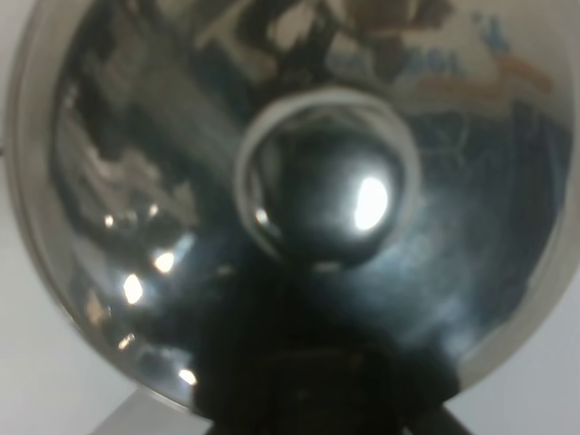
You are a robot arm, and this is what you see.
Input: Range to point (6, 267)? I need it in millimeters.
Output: Point (6, 267) sits about 257 millimeters away.
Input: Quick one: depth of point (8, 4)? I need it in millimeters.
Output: That's 172 millimeters.
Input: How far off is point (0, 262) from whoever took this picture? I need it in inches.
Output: Roughly 9.9 inches from the viewpoint.
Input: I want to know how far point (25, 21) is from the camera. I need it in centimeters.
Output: About 17.8 centimeters from the camera.
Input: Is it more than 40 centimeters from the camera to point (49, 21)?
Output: no
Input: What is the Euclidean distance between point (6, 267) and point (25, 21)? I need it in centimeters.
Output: That's roughly 11.8 centimeters.
